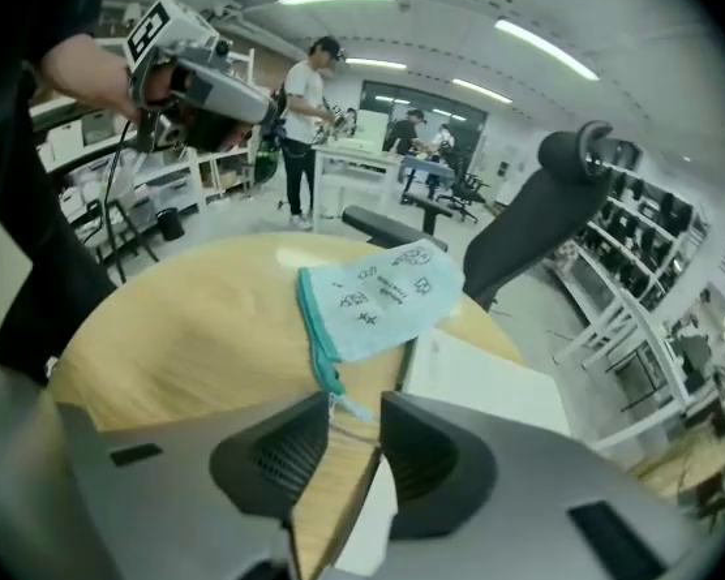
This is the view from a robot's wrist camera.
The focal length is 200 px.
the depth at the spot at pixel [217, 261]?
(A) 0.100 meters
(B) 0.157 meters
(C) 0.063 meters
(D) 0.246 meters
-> D
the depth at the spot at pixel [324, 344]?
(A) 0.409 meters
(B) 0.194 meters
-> B
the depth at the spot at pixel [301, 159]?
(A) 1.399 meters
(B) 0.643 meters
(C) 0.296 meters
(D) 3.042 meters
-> A
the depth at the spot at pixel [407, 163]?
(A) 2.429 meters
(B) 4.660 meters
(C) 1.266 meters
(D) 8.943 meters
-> A
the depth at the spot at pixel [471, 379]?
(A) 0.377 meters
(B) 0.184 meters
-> B
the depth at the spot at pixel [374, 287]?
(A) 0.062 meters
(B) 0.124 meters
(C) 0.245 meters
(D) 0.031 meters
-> C
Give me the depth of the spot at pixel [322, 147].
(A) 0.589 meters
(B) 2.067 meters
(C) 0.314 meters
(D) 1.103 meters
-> D
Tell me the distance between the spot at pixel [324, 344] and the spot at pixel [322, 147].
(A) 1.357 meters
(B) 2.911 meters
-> A
